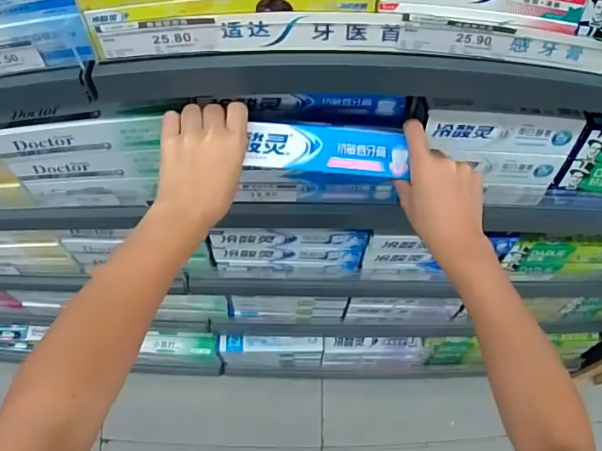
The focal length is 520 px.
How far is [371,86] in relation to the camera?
1.615ft

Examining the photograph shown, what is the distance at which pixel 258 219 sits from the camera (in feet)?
2.319

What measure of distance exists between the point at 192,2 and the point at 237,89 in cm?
12.5

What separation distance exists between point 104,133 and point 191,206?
160 millimetres

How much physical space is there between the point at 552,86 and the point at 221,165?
1.197 ft

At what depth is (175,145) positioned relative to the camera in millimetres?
438

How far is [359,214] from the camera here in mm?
691

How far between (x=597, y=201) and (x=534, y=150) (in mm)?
177

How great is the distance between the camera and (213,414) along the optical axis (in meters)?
1.354

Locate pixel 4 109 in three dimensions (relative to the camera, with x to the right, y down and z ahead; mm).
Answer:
(-324, -135, 505)

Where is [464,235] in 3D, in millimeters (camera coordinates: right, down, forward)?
(144, 7, 442)

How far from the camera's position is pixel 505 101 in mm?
504

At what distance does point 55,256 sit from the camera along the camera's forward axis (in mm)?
820

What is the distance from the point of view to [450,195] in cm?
44.8

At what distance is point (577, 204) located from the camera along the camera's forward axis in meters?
0.649

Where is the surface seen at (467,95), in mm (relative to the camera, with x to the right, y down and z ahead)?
(171, -130, 498)
